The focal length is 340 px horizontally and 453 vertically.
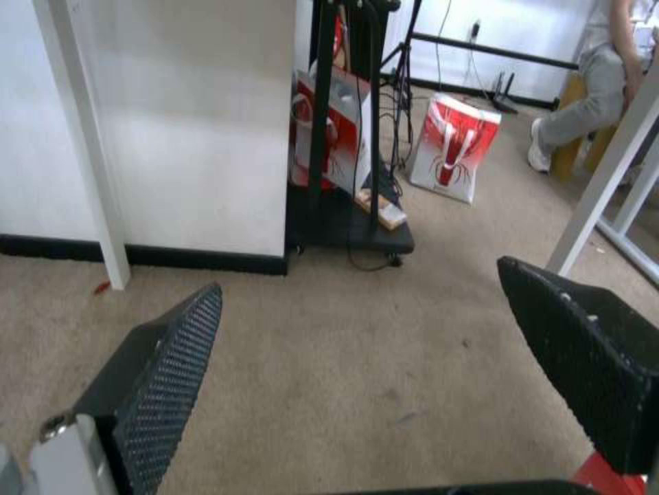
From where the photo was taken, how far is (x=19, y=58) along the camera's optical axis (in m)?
0.689

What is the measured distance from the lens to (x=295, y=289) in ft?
3.171

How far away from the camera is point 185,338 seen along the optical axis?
9.4 centimetres

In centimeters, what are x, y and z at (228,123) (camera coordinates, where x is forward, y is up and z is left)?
(79.0, 23.2, 24.7)

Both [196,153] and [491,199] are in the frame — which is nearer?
[196,153]

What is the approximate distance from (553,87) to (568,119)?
5.178 ft

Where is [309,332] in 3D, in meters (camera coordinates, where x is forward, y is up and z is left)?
(0.870, -0.155, 0.059)

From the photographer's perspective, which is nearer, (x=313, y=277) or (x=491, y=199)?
(x=313, y=277)

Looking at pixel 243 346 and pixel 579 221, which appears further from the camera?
pixel 579 221

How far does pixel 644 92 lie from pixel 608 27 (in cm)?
130.5

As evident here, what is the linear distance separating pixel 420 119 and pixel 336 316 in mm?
1687

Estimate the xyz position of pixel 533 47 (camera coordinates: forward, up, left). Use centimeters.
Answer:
(281.7, 131.6, -171.2)

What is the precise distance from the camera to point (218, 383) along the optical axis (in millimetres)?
733

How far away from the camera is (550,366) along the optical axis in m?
0.093

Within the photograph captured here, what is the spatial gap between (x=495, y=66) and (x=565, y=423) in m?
2.646

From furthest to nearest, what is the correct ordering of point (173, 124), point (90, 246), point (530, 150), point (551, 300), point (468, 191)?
point (530, 150) → point (468, 191) → point (90, 246) → point (173, 124) → point (551, 300)

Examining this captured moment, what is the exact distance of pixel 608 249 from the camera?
142.7cm

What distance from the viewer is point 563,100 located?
6.418 ft

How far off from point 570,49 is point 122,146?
11.356 ft

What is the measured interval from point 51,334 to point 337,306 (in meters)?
0.684

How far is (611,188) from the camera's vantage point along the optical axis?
83.2 centimetres

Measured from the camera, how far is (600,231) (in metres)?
1.525

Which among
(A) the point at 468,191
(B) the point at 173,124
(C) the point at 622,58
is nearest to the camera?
(B) the point at 173,124
